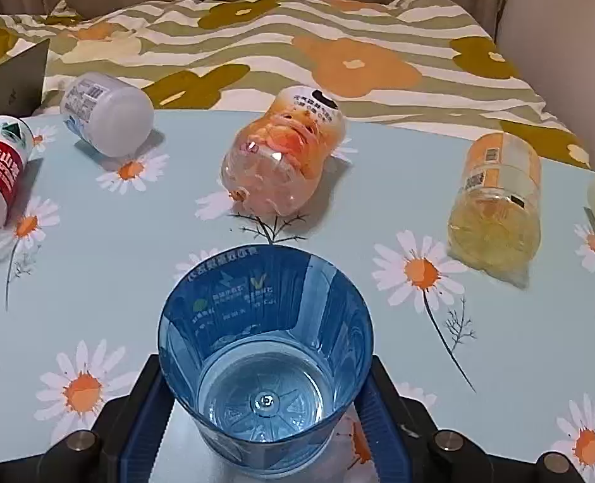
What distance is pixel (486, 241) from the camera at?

Around 22.0 centimeters

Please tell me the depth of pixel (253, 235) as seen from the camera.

Around 24.8 centimeters

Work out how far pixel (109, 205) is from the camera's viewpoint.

Around 26.6 centimeters

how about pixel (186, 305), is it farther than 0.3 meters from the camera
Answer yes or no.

No

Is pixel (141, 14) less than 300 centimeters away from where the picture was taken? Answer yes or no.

Yes

